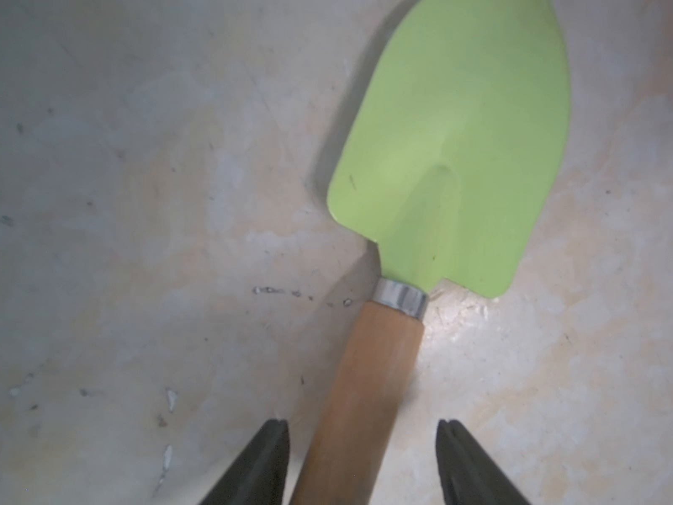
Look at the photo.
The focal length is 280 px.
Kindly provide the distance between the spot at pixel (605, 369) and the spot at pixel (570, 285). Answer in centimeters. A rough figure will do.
Roughly 4 cm.
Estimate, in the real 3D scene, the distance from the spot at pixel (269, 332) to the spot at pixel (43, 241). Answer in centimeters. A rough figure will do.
roughly 7 cm
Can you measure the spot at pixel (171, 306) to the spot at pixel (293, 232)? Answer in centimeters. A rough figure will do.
Roughly 5 cm.
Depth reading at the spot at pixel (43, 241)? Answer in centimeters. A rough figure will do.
About 9 cm from the camera.
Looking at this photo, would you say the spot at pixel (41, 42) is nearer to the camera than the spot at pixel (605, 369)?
Yes.
